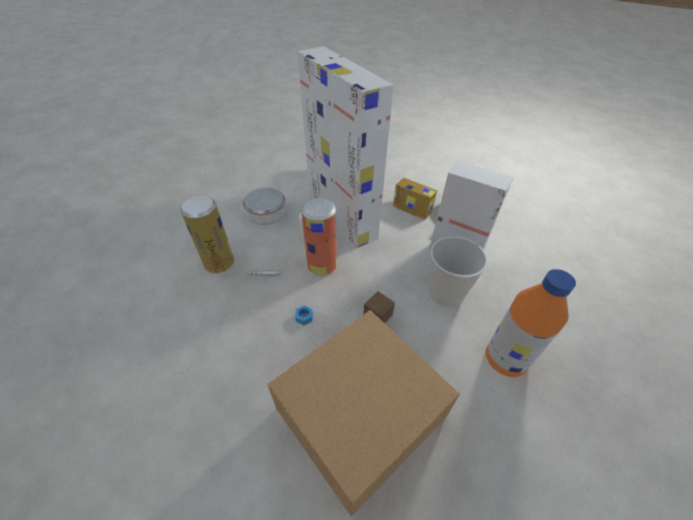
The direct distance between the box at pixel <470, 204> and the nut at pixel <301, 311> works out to 31.3cm.
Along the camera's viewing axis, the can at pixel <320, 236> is 54.7cm out.
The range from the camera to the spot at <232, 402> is 46.8cm.
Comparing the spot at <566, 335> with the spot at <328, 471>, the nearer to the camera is the spot at <328, 471>.
